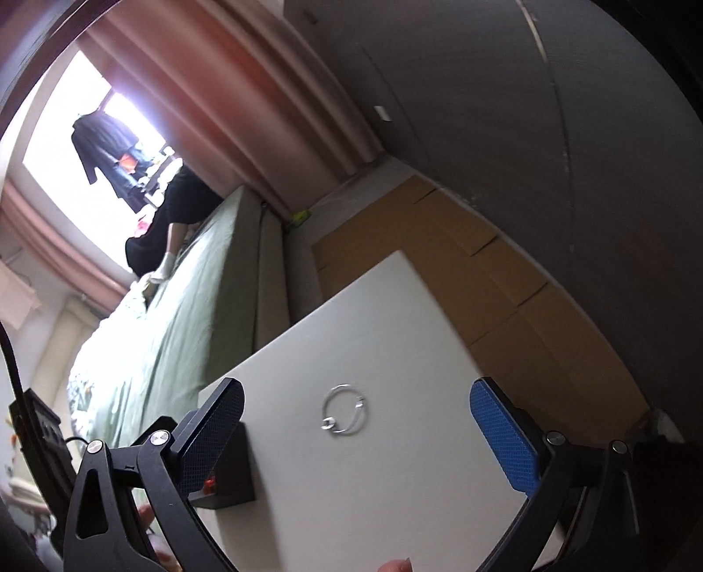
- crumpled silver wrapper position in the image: Not in view.
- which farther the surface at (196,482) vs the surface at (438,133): The surface at (438,133).
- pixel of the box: (228,471)
